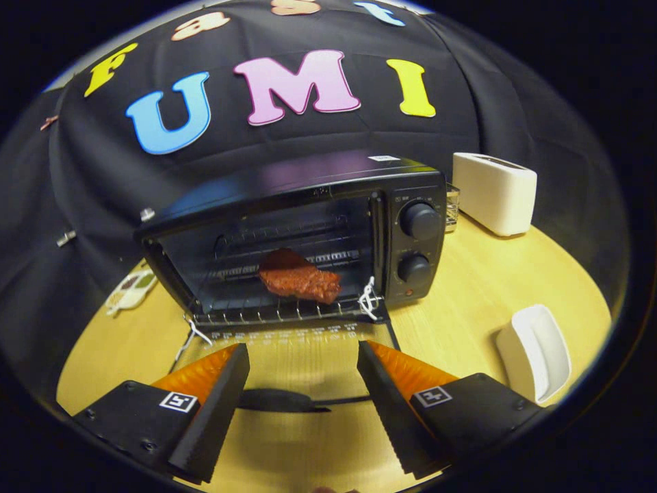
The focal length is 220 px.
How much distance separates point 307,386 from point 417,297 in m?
0.17

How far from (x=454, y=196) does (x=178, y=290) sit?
1.602 feet

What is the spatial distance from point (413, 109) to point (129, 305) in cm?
105.8

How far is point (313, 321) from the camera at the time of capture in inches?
10.30

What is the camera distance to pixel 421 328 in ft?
0.77

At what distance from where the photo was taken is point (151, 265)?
0.645ft

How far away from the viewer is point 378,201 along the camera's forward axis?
18.2cm

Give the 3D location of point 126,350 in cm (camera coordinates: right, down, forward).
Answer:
(-35.4, 21.3, 23.3)

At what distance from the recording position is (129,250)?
63.6 cm

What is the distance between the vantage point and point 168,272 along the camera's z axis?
8.32 inches

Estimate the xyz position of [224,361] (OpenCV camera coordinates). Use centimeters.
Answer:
(-5.8, 7.7, 10.4)

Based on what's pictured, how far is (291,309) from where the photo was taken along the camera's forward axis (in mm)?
237

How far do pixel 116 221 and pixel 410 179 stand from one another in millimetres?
959

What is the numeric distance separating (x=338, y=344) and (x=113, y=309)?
1.727 ft

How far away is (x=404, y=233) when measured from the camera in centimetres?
19.5

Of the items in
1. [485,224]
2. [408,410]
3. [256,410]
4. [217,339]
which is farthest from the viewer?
[485,224]

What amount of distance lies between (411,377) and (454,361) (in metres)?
0.15

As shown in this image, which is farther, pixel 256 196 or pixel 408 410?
pixel 256 196

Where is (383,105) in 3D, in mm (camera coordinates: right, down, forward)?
(201, -534, 585)

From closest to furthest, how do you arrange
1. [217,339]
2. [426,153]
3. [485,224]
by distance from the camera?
[217,339] → [485,224] → [426,153]

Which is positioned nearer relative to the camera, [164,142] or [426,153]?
[164,142]

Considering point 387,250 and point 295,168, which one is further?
point 295,168

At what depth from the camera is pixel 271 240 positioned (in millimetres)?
384
